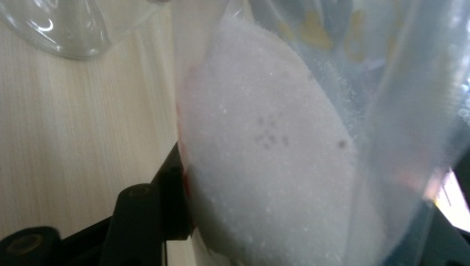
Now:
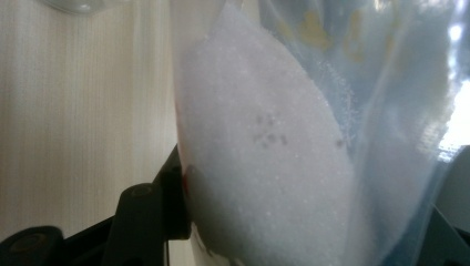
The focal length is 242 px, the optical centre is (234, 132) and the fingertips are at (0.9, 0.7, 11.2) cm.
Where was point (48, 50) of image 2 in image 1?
[69, 97]
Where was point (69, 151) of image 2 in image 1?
[106, 186]
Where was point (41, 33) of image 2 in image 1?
[61, 83]
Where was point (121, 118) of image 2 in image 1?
[148, 146]
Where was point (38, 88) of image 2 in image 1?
[67, 132]
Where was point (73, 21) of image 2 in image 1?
[86, 66]
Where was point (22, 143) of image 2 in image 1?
[64, 187]
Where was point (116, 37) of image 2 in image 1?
[127, 71]
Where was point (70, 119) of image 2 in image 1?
[102, 156]
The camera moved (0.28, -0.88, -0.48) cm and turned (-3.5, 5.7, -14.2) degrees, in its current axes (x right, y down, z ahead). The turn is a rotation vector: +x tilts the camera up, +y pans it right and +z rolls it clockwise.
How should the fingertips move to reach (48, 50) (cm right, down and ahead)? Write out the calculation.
Same point in image 1: (69, 97)
Lens distortion: small
With the camera's turn undone = (69, 97) rotated by (3.5, -5.7, 14.2) degrees = (45, 32)
Disparity in y = 32 - 50 = -18 px
Pixels from centre = 32 - 132 = -100 px
Depth = (focal length × move down - pixels from centre × move ahead) / disparity = (242 × (-0.88) - (-100) × (-0.48)) / (-18) = (-212.96 - 48) / (-18) = -260.96 / (-18) = 14.5 cm
Right of the camera ≈ -11.3 cm
Down from the camera ≈ -5.0 cm
Offset = (right, down, depth) - fingertips = (-11.3, -5.0, 14.5) - (0.9, 0.7, 11.2) = (-12.2, -5.7, 3.3) cm
Between the fingers? no
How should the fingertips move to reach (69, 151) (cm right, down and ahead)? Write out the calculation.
Same point in image 1: (106, 186)
Lens distortion: small
With the camera's turn undone = (106, 186) rotated by (3.5, -5.7, 14.2) degrees = (66, 136)
Disparity in y = 136 - 151 = -15 px
Pixels from centre = 136 - 132 = 4 px
Depth = (focal length × move down - pixels from centre × move ahead) / disparity = (242 × (-0.88) - 4 × (-0.48)) / (-15) = (-212.96 - (-1.92)) / (-15) = -211.04 / (-15) = 14.1 cm
Right of the camera = (x - centre x) × depth / focal length = (69 - 234) × 14.1 / 242 = -9.6 cm
Down from the camera = (y - centre y) × depth / focal length = (151 - 132) × 14.1 / 242 = 1.1 cm
Offset = (right, down, depth) - fingertips = (-9.6, 1.1, 14.1) - (0.9, 0.7, 11.2) = (-10.5, 0.4, 2.9) cm
Between the fingers? no
